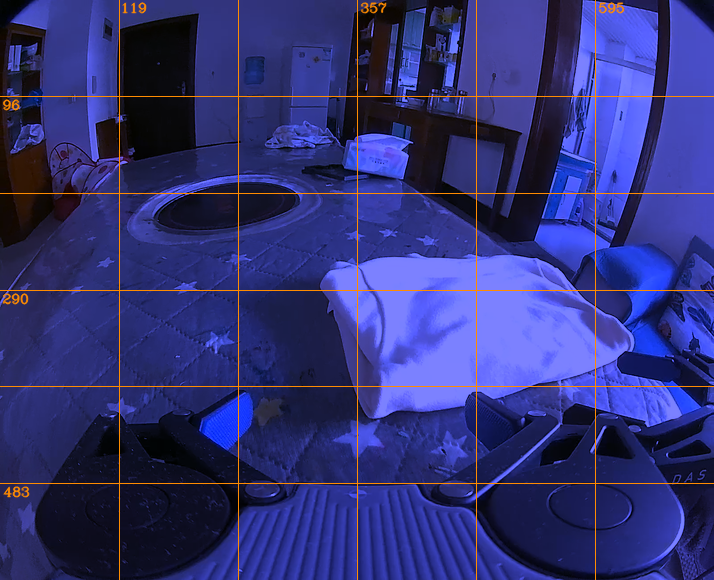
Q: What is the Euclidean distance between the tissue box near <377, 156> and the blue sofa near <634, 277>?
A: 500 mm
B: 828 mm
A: B
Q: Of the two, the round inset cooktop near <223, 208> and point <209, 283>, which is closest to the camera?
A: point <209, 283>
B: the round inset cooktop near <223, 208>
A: A
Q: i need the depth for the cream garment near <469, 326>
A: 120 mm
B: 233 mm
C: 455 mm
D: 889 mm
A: B
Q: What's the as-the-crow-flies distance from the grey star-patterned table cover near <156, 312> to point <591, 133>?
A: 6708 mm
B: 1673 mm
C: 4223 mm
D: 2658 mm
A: C
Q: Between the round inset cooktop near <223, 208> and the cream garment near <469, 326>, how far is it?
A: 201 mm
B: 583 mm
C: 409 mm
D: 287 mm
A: C
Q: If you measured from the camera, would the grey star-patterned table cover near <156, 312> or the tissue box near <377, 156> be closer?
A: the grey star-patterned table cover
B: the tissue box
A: A
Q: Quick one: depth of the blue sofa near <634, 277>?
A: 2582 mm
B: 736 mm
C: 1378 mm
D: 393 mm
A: B
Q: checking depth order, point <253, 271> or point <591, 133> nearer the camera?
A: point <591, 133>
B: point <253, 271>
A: B
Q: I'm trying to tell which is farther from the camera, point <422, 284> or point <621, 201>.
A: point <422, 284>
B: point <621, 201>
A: B
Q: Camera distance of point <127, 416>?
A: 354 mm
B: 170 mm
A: B
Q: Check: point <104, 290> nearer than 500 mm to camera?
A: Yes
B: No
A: A
